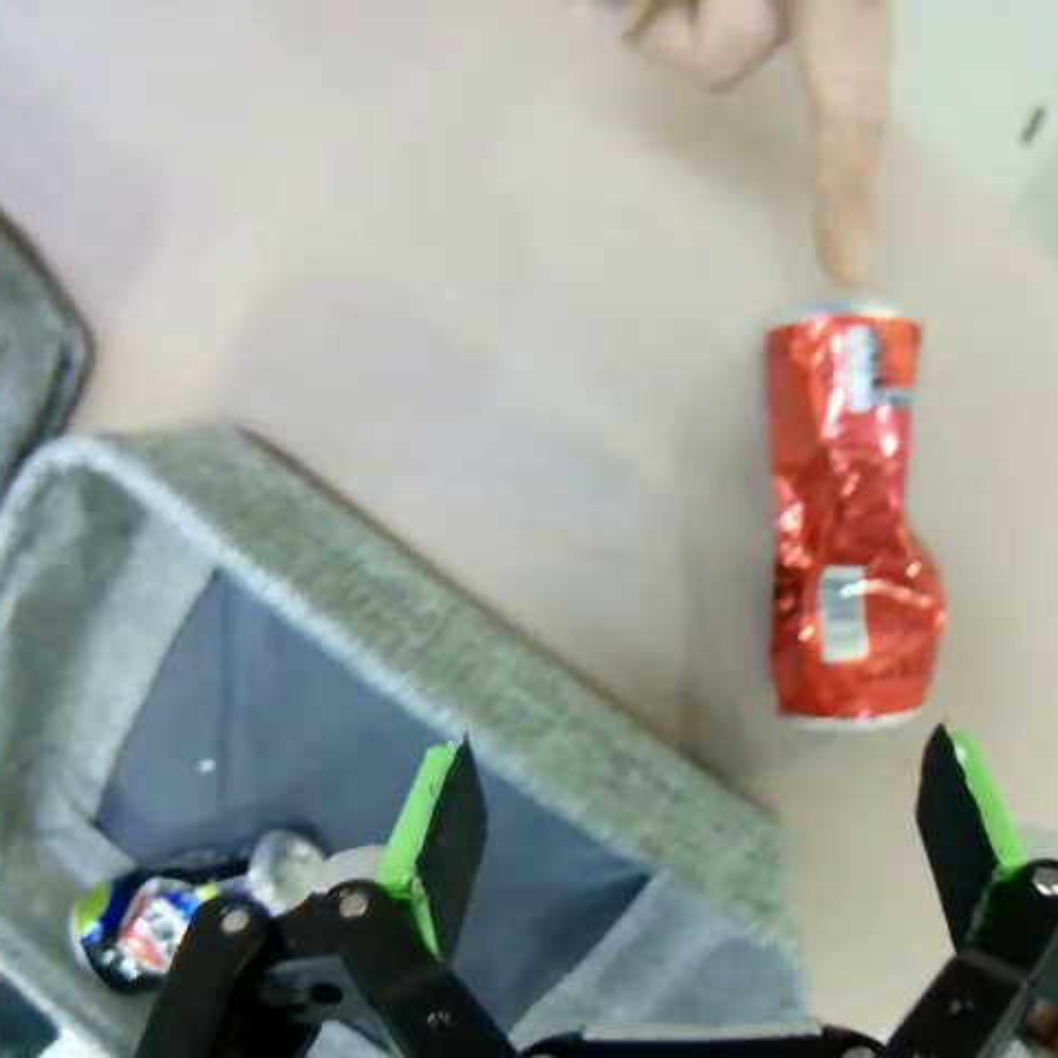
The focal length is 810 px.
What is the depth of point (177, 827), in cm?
28.9
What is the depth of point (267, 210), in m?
0.267
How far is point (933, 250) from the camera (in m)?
0.267
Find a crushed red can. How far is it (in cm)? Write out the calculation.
Pixel: (856, 607)
Edges: (851, 305), (860, 726)
Span in the image = sqrt((860 - 851)**2 + (726 - 305)**2) = 421 px
Real span ~ 12.5 cm
Distance = focal length * real span / span in the image = 810 * 12.5 / 421 = 24.0 cm
